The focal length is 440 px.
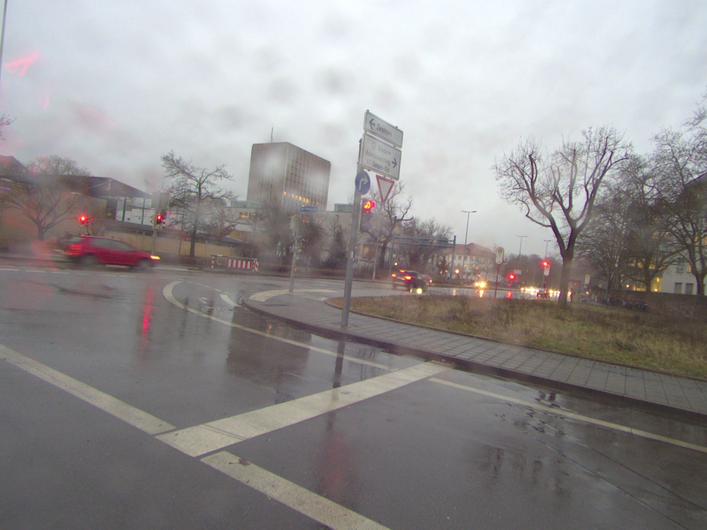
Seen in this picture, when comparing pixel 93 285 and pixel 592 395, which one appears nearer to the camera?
pixel 592 395

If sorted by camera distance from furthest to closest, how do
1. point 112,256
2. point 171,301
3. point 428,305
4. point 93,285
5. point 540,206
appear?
point 540,206 → point 112,256 → point 428,305 → point 93,285 → point 171,301

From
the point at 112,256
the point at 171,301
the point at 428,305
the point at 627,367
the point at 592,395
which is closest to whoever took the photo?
the point at 592,395

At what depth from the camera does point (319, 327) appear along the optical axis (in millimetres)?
10613

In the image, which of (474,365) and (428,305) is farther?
(428,305)

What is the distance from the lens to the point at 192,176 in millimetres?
54895

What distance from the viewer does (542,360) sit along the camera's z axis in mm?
9178

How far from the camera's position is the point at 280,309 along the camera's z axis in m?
12.8

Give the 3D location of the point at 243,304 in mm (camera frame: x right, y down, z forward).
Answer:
(-3478, 1207, 13808)

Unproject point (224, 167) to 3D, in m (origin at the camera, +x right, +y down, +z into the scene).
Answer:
(-16.06, -11.73, 55.18)

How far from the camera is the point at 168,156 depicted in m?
50.4

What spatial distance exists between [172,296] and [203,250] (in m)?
56.9

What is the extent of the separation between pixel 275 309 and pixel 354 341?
12.5 feet

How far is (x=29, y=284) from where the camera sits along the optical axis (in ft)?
37.4

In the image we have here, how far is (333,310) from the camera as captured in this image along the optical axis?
1399cm

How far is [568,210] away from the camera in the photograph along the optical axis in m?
25.3

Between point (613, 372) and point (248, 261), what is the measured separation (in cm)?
2646

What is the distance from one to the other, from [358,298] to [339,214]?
21.9ft

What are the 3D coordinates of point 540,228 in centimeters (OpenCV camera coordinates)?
(1039, -196, 2401)

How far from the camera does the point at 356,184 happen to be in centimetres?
1096

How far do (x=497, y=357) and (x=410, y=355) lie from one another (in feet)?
6.07

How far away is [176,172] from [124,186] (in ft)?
87.5

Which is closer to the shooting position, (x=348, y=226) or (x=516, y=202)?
(x=348, y=226)
